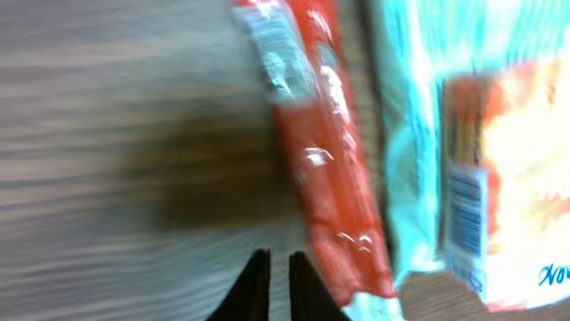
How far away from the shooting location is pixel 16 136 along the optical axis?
3.70 inches

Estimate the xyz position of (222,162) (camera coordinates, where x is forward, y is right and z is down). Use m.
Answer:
(0.108, -0.022, 0.001)

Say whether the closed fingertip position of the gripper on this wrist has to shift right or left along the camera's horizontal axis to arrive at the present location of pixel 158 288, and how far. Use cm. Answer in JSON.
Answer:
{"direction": "left", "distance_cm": 4.8}

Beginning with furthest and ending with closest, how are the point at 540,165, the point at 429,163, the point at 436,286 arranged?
1. the point at 436,286
2. the point at 429,163
3. the point at 540,165

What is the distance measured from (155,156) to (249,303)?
0.213 feet

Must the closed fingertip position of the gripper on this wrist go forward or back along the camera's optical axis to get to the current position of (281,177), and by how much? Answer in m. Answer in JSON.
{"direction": "forward", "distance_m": 0.018}

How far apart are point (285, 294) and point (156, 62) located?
103mm

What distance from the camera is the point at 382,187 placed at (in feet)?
0.395

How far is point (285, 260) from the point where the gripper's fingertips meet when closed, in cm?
2.5

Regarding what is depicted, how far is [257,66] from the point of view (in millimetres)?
104

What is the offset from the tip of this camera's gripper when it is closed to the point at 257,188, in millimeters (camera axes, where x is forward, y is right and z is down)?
(17, -9, -24)

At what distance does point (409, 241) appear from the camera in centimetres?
10.9

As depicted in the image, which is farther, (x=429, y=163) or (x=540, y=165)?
(x=429, y=163)

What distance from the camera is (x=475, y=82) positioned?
0.255 feet

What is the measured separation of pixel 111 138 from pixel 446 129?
0.111 m

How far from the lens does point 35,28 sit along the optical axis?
0.090m

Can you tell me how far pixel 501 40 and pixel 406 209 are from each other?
0.063 meters

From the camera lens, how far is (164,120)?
0.333 feet

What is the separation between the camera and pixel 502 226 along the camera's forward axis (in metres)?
0.081

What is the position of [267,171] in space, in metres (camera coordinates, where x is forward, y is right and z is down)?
(0.111, -0.006, 0.005)

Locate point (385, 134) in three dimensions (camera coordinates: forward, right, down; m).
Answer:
(0.112, 0.040, -0.010)

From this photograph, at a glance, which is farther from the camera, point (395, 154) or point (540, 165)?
point (395, 154)

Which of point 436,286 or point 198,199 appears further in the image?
point 436,286

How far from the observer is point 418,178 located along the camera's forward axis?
0.331 ft

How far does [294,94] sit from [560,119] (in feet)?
0.235

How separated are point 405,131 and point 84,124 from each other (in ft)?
0.360

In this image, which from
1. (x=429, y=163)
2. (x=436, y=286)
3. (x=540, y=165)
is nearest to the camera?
(x=540, y=165)
